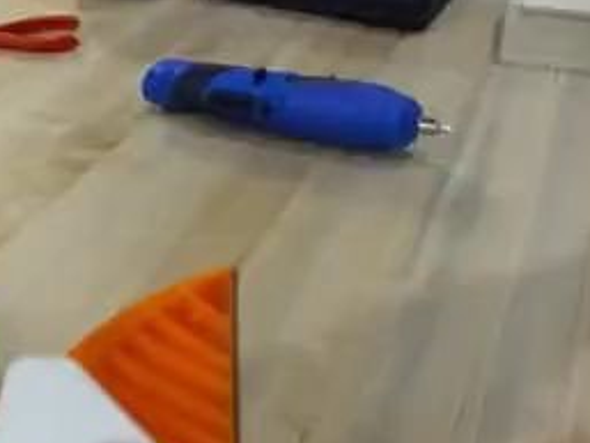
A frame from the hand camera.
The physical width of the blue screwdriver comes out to 43 mm.
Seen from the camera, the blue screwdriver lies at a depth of 578 mm.
